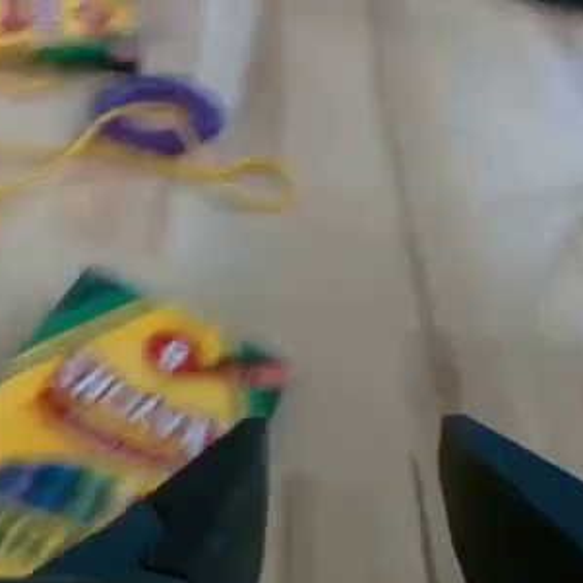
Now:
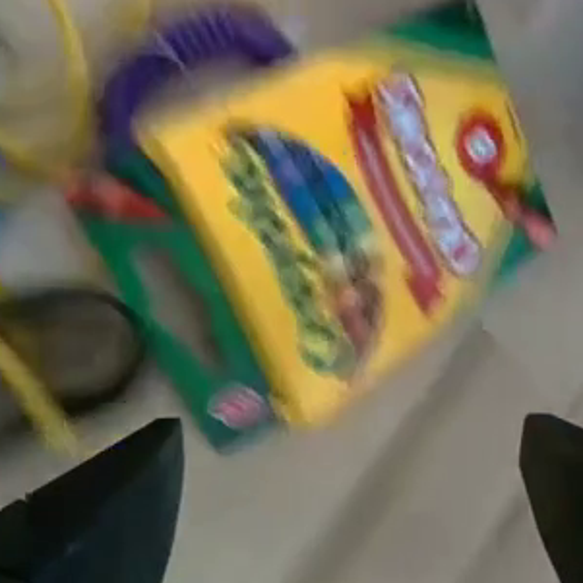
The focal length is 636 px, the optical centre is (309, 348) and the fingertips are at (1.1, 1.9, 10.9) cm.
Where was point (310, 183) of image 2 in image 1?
[40, 487]
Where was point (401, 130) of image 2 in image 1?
[94, 393]
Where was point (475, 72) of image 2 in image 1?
[136, 310]
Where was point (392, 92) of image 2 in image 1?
[70, 373]
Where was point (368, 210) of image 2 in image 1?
[106, 469]
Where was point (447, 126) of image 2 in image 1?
[135, 361]
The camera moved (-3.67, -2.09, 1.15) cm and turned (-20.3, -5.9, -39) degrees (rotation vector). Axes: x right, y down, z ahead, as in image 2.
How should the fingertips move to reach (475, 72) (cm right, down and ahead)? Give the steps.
Same point in image 1: (136, 310)
Lens distortion: small
With the camera's turn undone = (136, 310) rotated by (20.3, 5.9, 39) degrees = (332, -3)
Shift in x = 332 − 475 = -143 px
Pixels from centre = 332 − 309 = 23 px
Depth = (focal length × move right − pixels from centre × move ahead) ÷ shift = (636 × (-3.67) − 23 × 1.15) ÷ (-143) = (-2334.12 − 26.45) ÷ (-143) = -2360.57 ÷ (-143) = 16.5 cm
Right of the camera = (x − centre x) × depth ÷ focal length = (475 − 309) × 16.5 ÷ 636 = 4.3 cm
Down from the camera = (y − centre y) × depth ÷ focal length = (72 − 348) × 16.5 ÷ 636 = -7.2 cm
From the fingertips = (right, down, depth) − fingertips = (4.3, -7.2, 16.5) − (1.1, 1.9, 10.9) = (3.2, -9.1, 5.6) cm
Between the fingers? no
